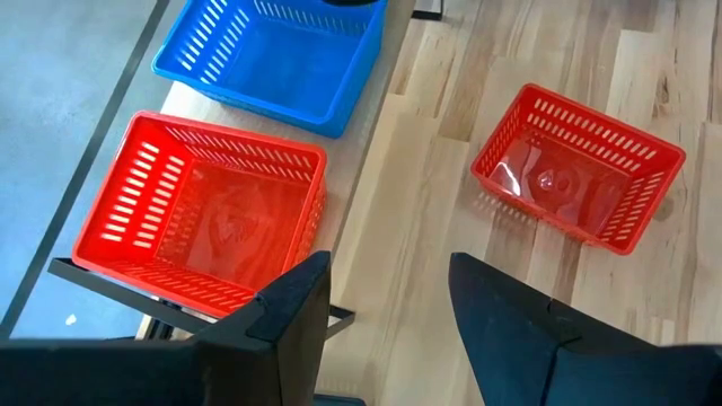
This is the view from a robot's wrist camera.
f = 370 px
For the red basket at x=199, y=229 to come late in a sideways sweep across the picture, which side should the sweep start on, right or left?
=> right
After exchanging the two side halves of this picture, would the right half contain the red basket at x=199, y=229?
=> yes
